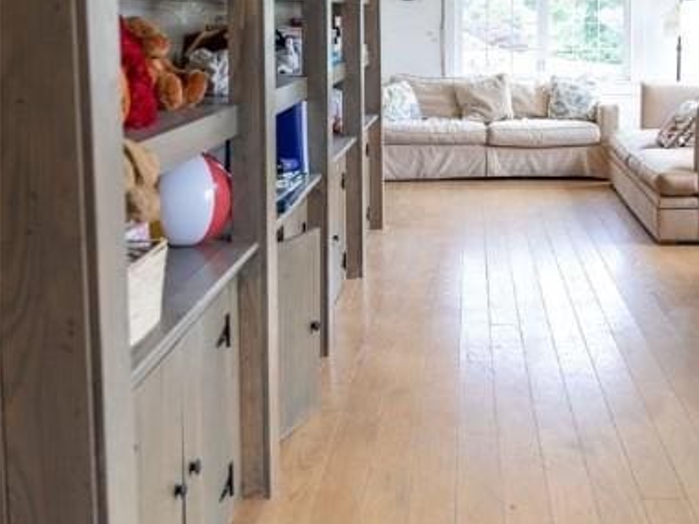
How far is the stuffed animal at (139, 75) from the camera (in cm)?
197.4
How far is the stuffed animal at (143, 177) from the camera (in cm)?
169.5
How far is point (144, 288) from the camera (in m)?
1.843
